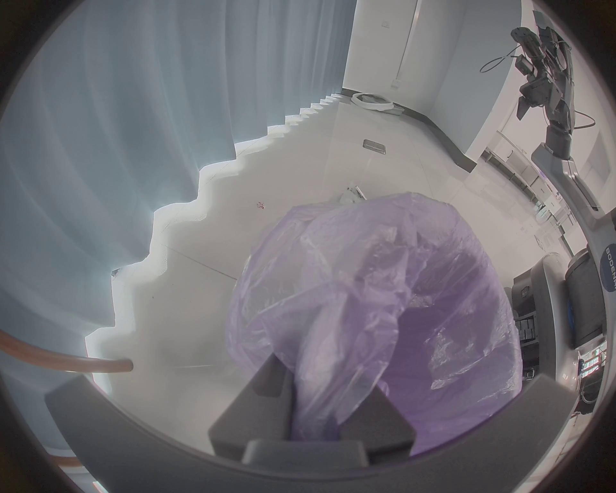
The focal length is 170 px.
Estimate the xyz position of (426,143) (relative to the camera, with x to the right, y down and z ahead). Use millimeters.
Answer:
(888, -774, 953)

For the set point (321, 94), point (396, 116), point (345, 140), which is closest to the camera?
point (345, 140)

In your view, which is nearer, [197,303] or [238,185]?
[197,303]

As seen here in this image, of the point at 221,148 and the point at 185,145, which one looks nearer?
the point at 185,145

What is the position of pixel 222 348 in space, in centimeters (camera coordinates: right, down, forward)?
(-16.0, 18.8, 26.0)

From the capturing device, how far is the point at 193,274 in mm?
331

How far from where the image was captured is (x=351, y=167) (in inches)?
23.27

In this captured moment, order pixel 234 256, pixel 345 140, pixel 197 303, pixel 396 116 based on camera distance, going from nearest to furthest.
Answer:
1. pixel 197 303
2. pixel 234 256
3. pixel 345 140
4. pixel 396 116

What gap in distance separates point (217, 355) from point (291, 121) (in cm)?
110.0

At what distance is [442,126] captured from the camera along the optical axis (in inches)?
42.16

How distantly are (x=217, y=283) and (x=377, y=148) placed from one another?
0.875m

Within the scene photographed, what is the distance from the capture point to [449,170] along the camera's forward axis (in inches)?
30.09

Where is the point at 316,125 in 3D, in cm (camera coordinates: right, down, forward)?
(5.2, -69.5, 81.7)

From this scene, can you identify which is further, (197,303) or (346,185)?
(346,185)

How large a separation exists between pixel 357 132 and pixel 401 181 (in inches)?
18.90

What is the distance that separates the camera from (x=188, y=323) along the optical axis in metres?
0.274

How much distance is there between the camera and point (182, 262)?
13.49 inches

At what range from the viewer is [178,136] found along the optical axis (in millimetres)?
299

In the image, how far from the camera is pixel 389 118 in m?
1.171

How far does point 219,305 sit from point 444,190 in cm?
95.8

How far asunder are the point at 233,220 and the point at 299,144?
47.3cm

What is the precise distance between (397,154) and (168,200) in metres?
0.993

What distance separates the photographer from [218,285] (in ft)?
1.072
